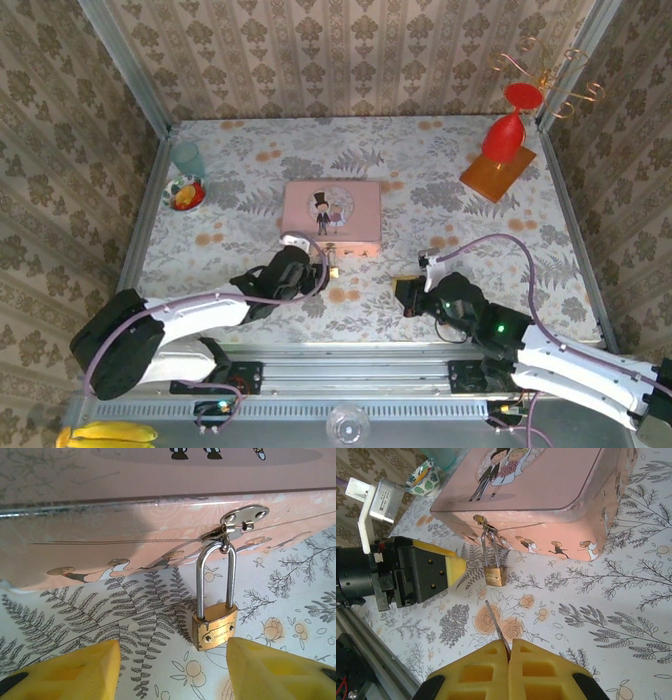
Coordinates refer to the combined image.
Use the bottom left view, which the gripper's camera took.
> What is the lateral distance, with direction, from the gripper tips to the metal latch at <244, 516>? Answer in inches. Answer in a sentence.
The left/right displacement of the metal latch at <244, 516> relative to the tool tip is 1.2 in right.
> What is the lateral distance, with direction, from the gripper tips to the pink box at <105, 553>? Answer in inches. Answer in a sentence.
The left/right displacement of the pink box at <105, 553> relative to the tool tip is 1.2 in left.
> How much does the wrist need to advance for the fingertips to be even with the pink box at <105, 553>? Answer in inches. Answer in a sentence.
Measured along the approach axis, the fingertips are short of the pink box at <105, 553> by 0.7 in.
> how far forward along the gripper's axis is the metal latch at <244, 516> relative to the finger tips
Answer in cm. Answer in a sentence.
In the gripper's forward direction, the gap from the tips to the metal latch at <244, 516> measures 1.9 cm.
